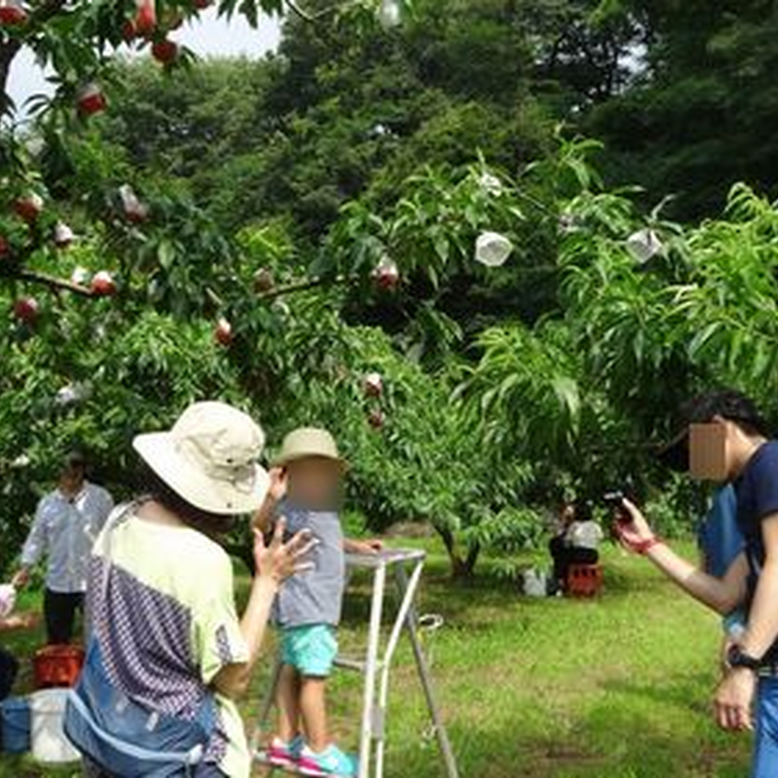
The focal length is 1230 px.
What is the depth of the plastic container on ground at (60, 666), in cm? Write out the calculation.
Endpoints: (32, 665), (81, 665)
True size ≈ 27.1 cm
Size in the image = 81 - 32 = 49 px
Distance = focal length × true size / size in the image = 1230 × 27.1 / 49 = 680.3 cm
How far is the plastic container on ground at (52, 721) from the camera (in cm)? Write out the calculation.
Endpoints: (56, 688), (56, 764)
True size ≈ 36.8 cm
Size in the image = 764 - 688 = 76 px
Distance = focal length × true size / size in the image = 1230 × 36.8 / 76 = 595.6 cm
